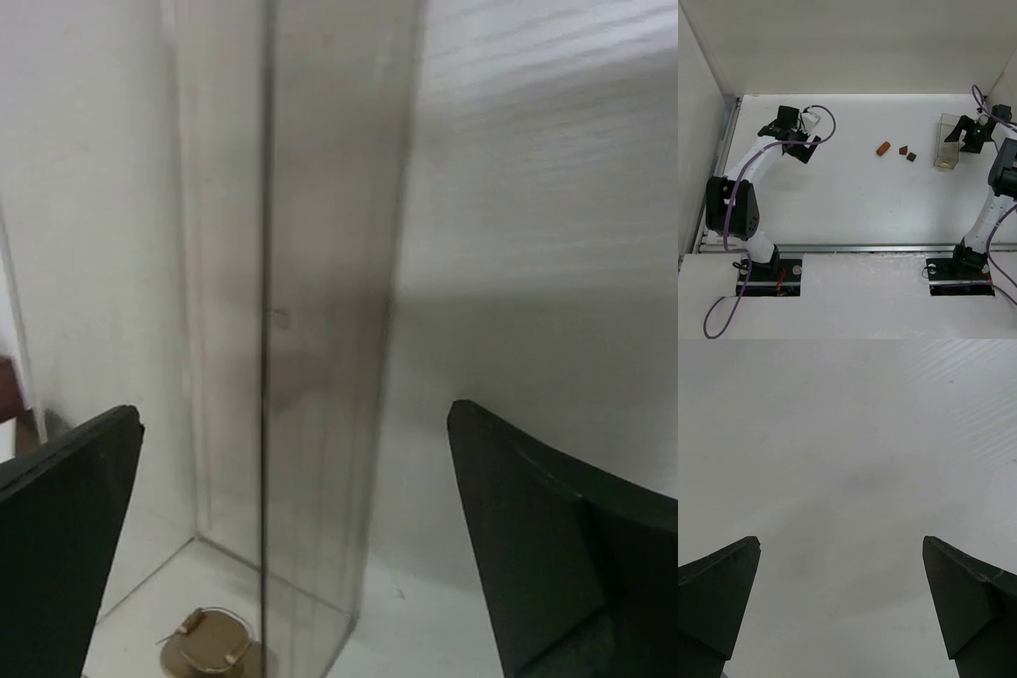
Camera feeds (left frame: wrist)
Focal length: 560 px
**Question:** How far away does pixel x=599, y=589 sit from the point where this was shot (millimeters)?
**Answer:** 72

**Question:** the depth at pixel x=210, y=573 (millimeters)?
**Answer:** 234

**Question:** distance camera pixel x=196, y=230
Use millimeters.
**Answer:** 173

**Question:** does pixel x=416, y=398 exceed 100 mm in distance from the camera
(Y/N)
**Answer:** Y

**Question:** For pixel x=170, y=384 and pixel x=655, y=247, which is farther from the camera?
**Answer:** pixel x=170, y=384

